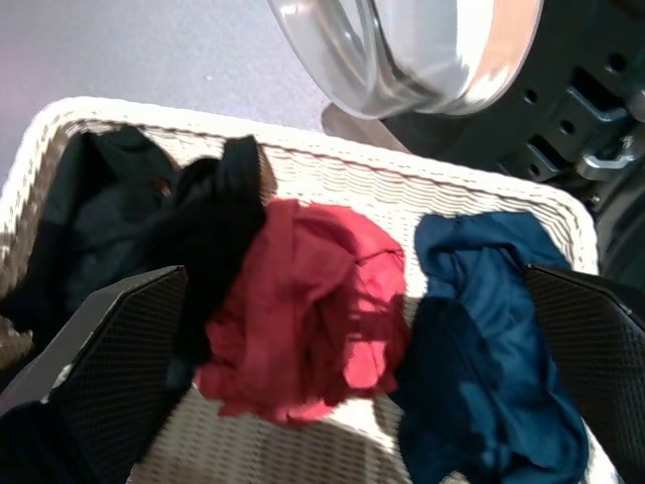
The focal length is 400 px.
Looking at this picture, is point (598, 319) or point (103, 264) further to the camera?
point (103, 264)

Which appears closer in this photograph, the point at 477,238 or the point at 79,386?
the point at 79,386

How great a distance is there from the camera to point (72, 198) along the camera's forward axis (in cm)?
27.5

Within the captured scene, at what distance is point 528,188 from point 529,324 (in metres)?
0.089

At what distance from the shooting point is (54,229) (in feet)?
0.895

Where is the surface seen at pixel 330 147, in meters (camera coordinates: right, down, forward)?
(0.007, -0.063, 0.263)

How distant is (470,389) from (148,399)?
0.214 metres

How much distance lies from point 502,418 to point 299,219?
0.181 meters

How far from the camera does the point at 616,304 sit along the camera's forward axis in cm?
7.5

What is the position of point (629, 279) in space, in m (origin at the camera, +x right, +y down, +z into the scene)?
(0.207, 0.025, 0.261)

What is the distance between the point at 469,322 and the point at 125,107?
27.8cm

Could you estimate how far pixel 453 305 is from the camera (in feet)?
0.890

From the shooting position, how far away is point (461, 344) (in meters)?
0.256

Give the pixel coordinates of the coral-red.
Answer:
(302, 304)

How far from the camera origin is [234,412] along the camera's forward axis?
0.269 meters

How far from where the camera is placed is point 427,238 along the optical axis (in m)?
0.292

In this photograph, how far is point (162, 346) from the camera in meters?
0.091
